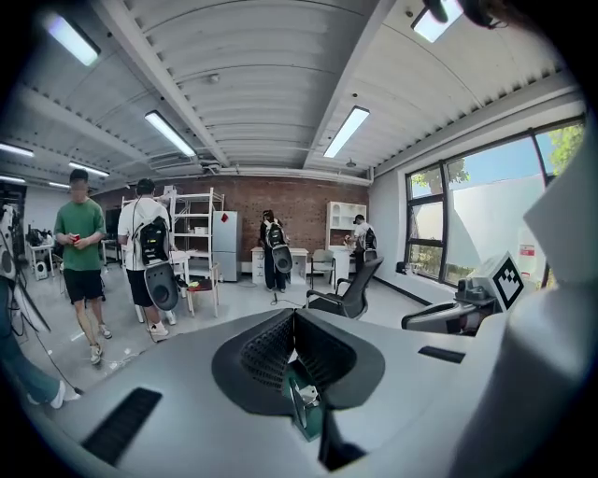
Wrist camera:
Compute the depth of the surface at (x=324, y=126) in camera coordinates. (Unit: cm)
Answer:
166.2 centimetres
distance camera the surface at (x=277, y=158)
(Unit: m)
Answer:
3.054 metres
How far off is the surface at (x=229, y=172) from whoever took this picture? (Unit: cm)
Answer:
285.5 centimetres
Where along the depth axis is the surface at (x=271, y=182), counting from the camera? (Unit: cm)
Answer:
328.1 centimetres
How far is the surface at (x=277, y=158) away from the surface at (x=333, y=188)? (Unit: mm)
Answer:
1588 millimetres
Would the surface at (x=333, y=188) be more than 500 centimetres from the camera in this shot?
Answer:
Nope
